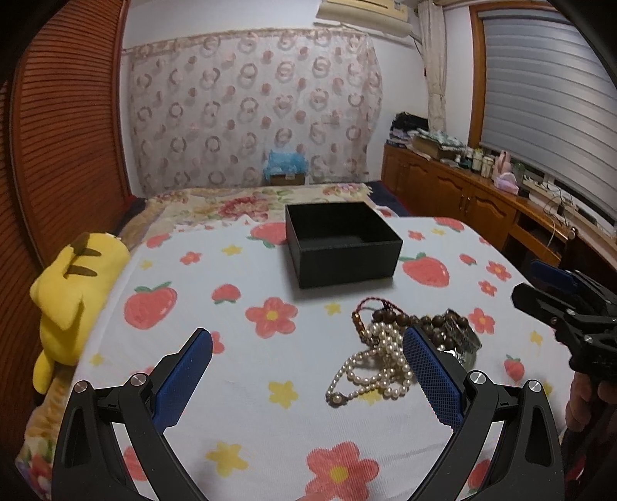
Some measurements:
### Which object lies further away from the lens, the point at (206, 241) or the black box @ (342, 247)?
the point at (206, 241)

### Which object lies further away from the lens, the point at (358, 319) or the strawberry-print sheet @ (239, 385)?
the point at (358, 319)

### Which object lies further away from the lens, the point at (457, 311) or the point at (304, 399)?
the point at (457, 311)

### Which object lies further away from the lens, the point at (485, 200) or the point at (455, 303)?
the point at (485, 200)

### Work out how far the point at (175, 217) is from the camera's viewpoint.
about 100.9 cm

